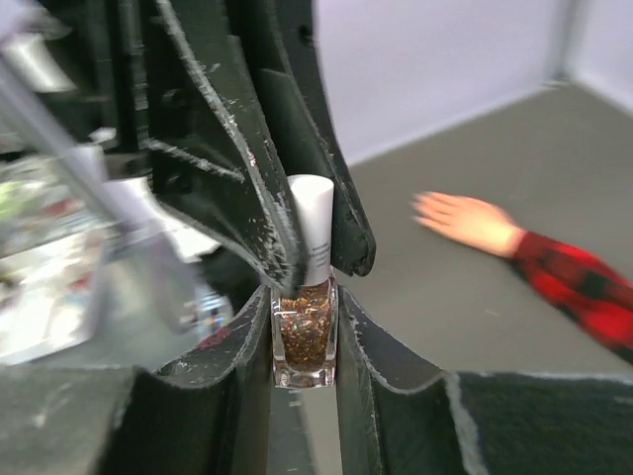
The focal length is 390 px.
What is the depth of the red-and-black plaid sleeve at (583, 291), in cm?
47.0
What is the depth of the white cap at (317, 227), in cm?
11.7
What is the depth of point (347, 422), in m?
0.095
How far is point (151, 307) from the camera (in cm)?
69.2
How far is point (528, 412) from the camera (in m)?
0.033
